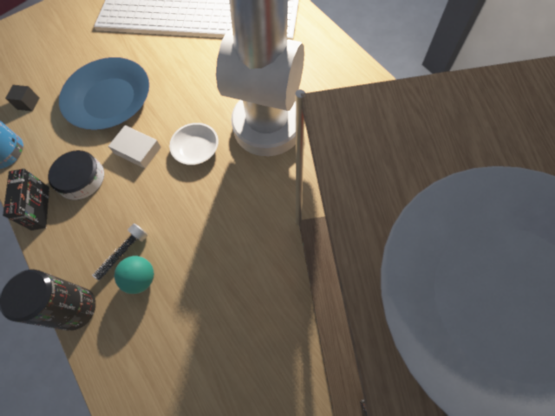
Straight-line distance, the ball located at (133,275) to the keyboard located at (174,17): 57 centimetres.
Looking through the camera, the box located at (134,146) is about 66 centimetres away.
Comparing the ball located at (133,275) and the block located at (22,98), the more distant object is the block.
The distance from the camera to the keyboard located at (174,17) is 80 centimetres.
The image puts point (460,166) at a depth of 29 centimetres.
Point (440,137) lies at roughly 30 centimetres from the camera.
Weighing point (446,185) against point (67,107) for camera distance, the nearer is point (446,185).
